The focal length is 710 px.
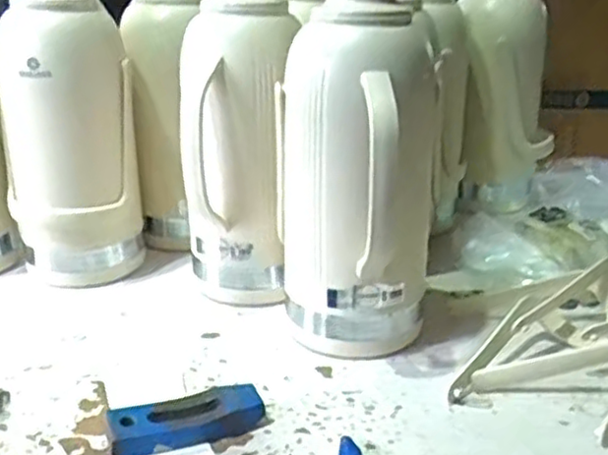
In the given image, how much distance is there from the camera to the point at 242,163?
806mm

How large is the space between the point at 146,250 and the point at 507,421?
55.8cm

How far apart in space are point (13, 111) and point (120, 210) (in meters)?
0.171

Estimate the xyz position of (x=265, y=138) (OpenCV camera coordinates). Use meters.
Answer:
(-0.043, -0.099, 0.796)

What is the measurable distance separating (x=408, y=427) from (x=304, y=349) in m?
0.164

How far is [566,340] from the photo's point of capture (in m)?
0.778

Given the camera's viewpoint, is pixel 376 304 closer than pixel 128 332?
Yes

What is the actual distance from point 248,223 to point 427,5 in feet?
1.126

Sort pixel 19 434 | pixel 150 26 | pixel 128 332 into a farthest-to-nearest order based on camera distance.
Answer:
pixel 150 26
pixel 128 332
pixel 19 434

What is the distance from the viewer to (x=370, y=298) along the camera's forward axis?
729 mm

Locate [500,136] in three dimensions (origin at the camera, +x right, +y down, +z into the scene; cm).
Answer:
(29.8, -13.9, 108.4)

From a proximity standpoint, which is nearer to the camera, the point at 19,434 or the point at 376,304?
the point at 19,434

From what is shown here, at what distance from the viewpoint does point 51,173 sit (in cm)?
88.3

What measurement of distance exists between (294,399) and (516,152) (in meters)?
0.601

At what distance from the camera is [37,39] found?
83.1 cm

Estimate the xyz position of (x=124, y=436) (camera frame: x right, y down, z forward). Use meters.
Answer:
(-0.152, 0.178, 0.600)

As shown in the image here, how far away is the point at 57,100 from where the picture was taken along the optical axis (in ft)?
2.788

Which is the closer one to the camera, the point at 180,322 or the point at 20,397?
the point at 20,397

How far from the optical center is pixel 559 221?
0.933m

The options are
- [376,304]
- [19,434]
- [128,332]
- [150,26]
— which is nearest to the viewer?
[19,434]

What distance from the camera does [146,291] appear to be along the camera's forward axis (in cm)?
89.7

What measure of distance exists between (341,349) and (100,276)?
358 mm

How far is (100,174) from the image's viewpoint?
0.883 metres
